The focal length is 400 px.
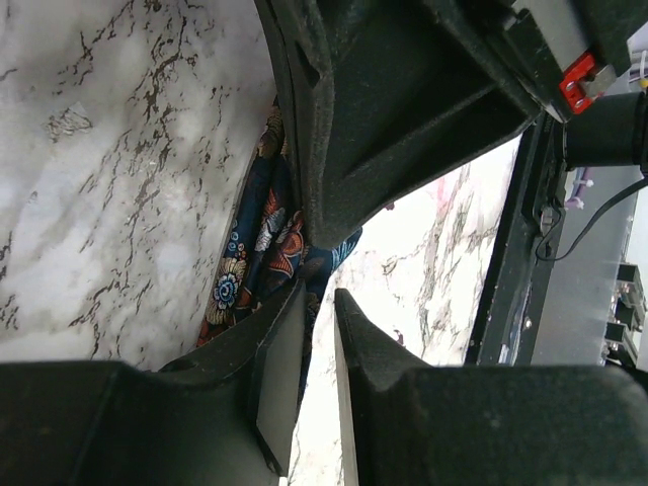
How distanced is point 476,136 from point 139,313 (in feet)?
0.367

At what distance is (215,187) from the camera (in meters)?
0.133

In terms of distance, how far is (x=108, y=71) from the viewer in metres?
0.106

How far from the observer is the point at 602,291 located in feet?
2.064

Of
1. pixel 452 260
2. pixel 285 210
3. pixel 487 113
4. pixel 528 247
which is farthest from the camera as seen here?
pixel 528 247

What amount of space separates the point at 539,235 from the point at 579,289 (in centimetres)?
21.0

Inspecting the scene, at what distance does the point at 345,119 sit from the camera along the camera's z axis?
0.098 meters

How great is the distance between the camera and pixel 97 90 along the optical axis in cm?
10.5

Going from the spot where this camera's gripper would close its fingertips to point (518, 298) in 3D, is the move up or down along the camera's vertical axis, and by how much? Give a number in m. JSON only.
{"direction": "down", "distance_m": 0.026}

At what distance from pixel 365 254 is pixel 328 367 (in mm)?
56

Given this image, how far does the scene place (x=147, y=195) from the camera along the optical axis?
117 millimetres

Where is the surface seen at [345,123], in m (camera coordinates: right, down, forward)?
(0.005, -0.031, 0.099)

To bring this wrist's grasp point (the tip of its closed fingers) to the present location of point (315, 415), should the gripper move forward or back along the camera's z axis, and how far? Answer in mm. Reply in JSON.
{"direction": "forward", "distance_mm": 31}

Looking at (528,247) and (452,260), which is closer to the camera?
(452,260)

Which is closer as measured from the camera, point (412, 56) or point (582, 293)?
point (412, 56)

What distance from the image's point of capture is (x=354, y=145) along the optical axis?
106 millimetres

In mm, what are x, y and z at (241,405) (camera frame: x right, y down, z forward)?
(-13, 25, 62)

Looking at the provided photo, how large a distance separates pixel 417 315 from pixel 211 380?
0.191 m

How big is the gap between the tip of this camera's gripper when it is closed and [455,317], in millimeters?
157

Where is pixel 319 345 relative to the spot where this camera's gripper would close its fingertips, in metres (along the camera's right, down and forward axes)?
(0.003, 0.025, 0.028)

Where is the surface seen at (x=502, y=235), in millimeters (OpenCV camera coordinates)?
(145, -10, 326)

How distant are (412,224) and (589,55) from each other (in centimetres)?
14.3

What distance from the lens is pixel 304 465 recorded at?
0.178 m

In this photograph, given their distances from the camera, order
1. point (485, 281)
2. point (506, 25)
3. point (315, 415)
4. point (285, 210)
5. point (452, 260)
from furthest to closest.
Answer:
point (485, 281) → point (452, 260) → point (315, 415) → point (285, 210) → point (506, 25)

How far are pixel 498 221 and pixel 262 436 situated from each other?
27.8 centimetres

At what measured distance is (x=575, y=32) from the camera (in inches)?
2.92
